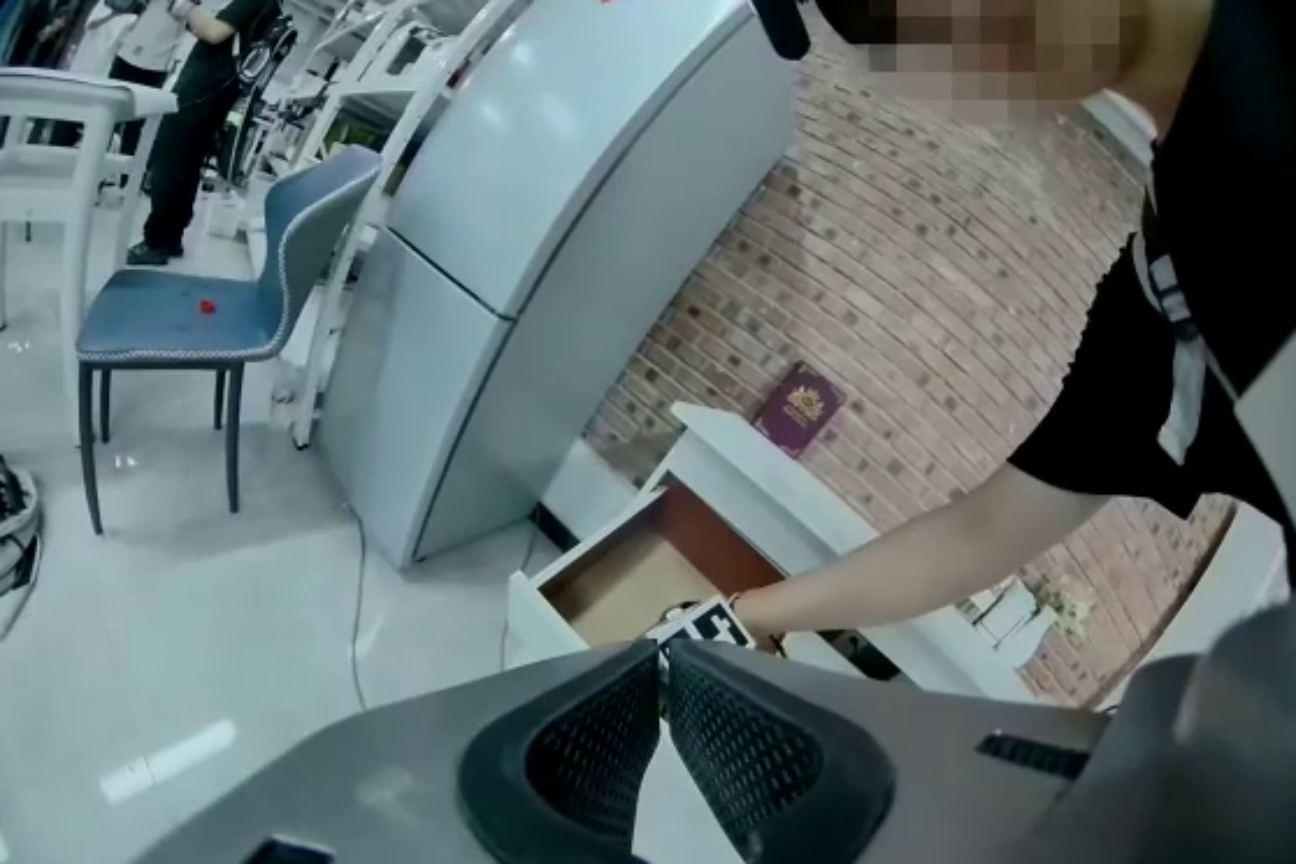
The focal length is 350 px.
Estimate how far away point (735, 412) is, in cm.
97.7
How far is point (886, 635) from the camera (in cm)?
39.2
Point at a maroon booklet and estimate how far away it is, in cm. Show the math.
Location: (800, 407)
Edge pixels: (774, 390), (821, 428)
Size in pixels = √((821 − 774)² + (428 − 390)²) = 60 px
True size ≈ 15.8 cm
Depth = focal length × true size ÷ size in pixels = 350 × 15.8 ÷ 60 = 92.2 cm
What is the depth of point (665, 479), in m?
0.53
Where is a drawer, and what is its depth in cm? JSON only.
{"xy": [665, 551], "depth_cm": 58.0}
